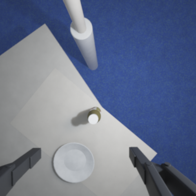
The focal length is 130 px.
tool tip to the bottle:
24.5cm.
